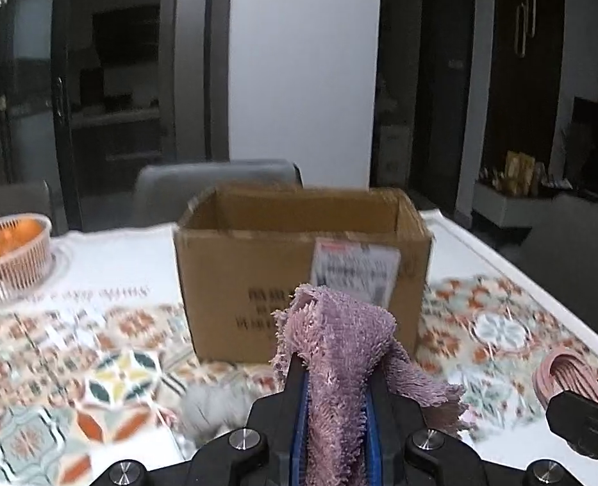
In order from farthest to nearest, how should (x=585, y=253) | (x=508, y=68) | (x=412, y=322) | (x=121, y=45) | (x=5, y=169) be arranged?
(x=121, y=45)
(x=508, y=68)
(x=5, y=169)
(x=585, y=253)
(x=412, y=322)

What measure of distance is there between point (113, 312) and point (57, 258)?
264 millimetres

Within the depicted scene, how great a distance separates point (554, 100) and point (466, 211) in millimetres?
1150

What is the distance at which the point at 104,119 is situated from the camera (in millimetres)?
3076

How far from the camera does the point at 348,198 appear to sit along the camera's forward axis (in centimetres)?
46.7

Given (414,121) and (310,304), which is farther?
(414,121)

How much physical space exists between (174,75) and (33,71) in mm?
2134

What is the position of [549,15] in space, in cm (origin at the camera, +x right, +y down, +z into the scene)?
(177.1, -171.9, 209.7)

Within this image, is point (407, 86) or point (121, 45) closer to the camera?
point (121, 45)

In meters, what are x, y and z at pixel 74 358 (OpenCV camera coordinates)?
(-0.271, 0.131, 0.401)

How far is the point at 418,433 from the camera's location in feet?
0.254

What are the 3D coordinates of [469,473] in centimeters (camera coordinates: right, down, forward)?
(3.3, 4.5, 6.3)

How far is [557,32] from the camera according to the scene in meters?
2.155

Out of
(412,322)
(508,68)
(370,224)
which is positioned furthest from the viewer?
(508,68)

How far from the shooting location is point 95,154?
315.9 cm

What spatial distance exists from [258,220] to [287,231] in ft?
0.125

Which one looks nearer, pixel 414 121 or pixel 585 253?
pixel 585 253

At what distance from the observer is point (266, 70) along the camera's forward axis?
4.698ft

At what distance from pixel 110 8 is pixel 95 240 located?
330.5cm

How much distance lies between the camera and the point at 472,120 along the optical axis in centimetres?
261.5

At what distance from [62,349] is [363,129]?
1.433 meters

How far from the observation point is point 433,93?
320.6 centimetres

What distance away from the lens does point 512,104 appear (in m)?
2.367
